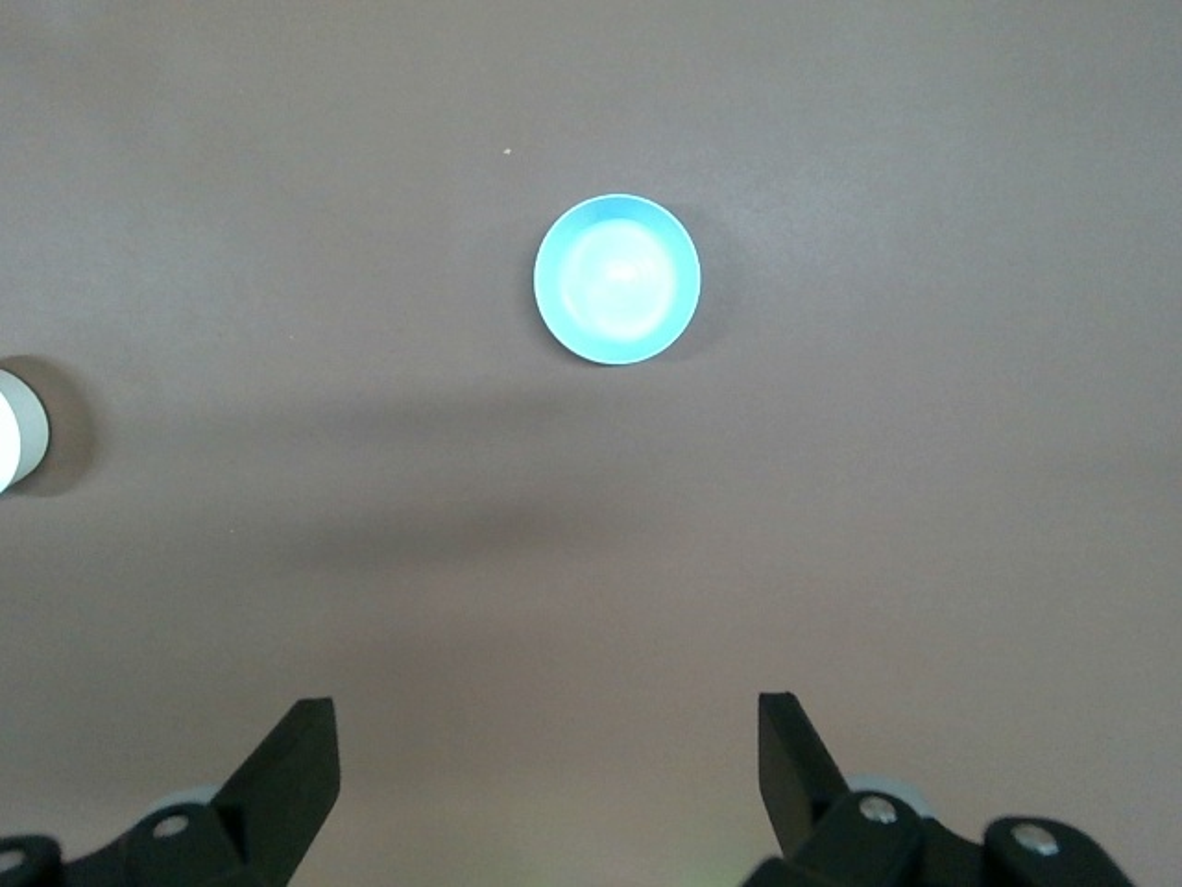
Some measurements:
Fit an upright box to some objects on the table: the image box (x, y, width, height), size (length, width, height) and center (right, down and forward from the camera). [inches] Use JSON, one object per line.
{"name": "light blue bowl", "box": [534, 194, 166, 170], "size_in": [4.8, 4.7, 0.6], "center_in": [0.8, -4.9, 21.5]}

